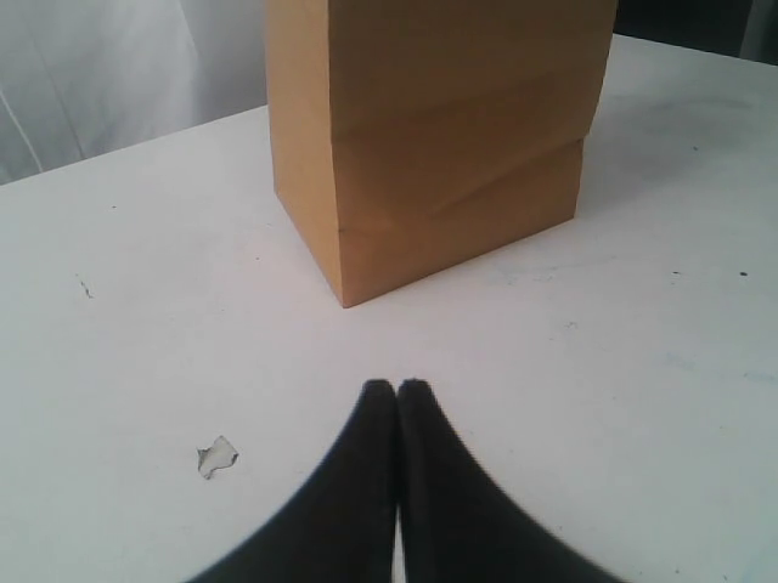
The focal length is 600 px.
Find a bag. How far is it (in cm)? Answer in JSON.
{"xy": [438, 132], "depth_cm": 35.7}
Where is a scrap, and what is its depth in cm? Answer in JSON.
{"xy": [218, 457], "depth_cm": 32.5}
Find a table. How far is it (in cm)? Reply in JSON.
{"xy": [632, 364], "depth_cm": 35.2}
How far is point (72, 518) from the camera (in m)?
0.301
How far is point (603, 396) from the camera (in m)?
0.334
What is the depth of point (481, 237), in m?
0.442
